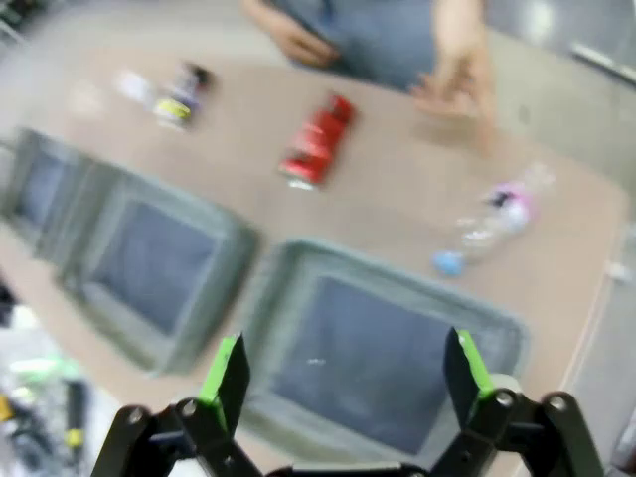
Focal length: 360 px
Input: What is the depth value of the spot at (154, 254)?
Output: 0.51 m
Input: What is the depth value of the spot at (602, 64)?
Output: 1.19 m
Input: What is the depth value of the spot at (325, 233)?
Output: 0.46 m
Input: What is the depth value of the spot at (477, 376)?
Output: 0.10 m
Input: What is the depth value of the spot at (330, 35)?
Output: 0.55 m
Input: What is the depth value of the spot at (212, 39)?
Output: 1.80 m
